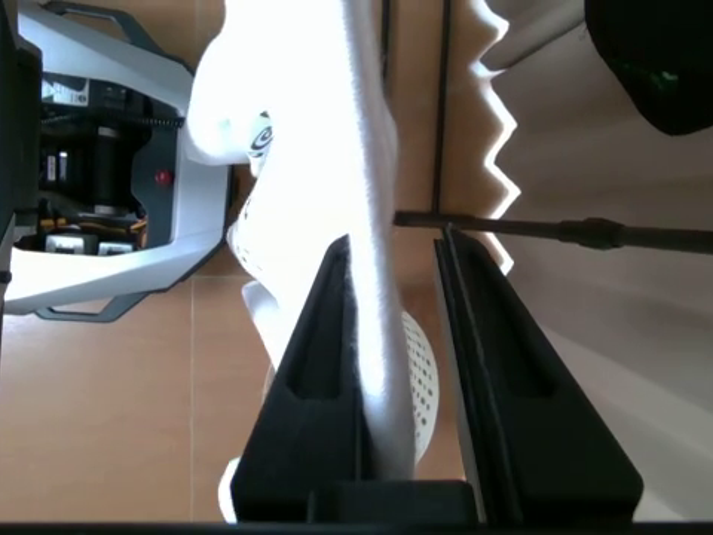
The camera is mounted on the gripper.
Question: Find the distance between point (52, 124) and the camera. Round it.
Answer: About 33 in

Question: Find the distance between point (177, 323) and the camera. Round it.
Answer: About 48 in

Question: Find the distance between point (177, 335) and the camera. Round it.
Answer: About 48 in

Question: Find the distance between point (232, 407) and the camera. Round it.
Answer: About 50 in

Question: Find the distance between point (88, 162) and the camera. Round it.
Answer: About 36 in

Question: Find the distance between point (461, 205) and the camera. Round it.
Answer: About 48 in

